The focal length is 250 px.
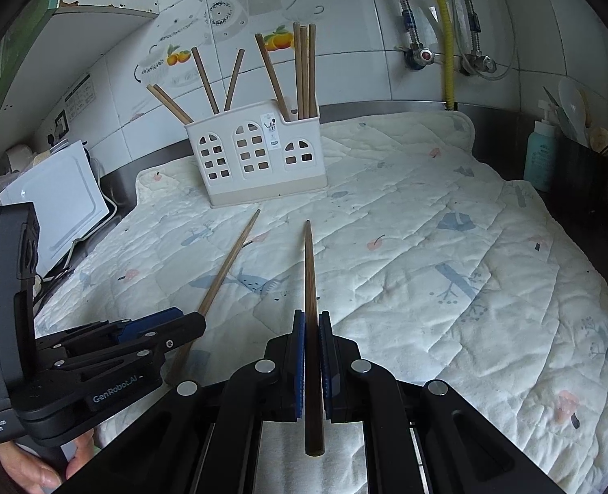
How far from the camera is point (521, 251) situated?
17.1 centimetres

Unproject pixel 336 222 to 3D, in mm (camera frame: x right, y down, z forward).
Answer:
(35, -27, 273)

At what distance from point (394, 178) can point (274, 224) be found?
198 mm

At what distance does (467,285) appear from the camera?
161 millimetres

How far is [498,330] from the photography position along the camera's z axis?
0.403 feet

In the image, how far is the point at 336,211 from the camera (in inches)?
11.54

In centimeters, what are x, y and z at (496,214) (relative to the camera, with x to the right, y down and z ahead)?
(22.1, -3.9, 22.4)

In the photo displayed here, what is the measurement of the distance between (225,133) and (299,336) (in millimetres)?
309

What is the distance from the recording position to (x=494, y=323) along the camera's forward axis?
0.420ft

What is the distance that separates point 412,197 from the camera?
293 mm

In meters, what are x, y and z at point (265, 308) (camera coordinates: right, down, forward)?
(-0.030, 0.047, 0.186)

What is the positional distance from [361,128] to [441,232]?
0.957 feet

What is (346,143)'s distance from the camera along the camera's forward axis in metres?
0.45

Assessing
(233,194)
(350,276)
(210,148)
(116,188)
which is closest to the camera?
(350,276)

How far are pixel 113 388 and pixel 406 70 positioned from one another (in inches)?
22.77

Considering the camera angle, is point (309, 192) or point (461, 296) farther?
point (309, 192)

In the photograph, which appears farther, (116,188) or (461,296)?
(116,188)

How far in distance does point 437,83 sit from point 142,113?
2.229ft

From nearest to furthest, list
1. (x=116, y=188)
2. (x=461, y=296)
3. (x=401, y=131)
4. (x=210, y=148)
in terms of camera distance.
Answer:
(x=461, y=296), (x=210, y=148), (x=401, y=131), (x=116, y=188)

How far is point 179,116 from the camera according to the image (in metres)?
0.30

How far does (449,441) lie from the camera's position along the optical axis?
0.136 ft

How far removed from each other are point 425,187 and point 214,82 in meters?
0.46

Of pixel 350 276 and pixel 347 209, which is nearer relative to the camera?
pixel 350 276
